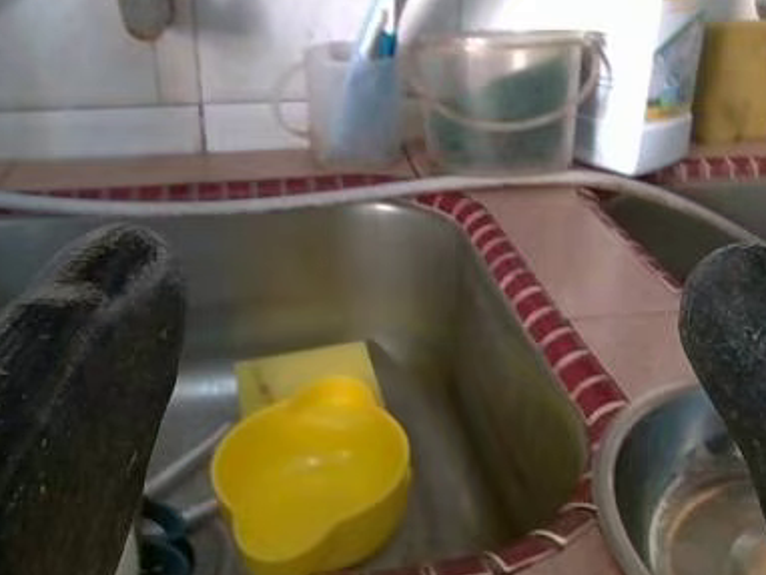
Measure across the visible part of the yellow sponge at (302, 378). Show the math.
Physical size ≈ 9.3 cm
Edges: (236, 385), (374, 372)
Size in pixels = √((374 − 236)² + (385 − 372)²) = 139 px
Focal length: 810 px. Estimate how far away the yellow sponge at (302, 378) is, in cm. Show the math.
Distance from the camera = focal length × physical size ÷ size in pixels = 810 × 9.3 ÷ 139 = 54.2 cm
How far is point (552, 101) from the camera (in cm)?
50.2
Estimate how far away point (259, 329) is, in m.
0.554
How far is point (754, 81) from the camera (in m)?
0.607
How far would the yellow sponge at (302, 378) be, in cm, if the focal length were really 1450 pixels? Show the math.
Distance from the camera = focal length × physical size ÷ size in pixels = 1450 × 9.3 ÷ 139 = 97.0 cm
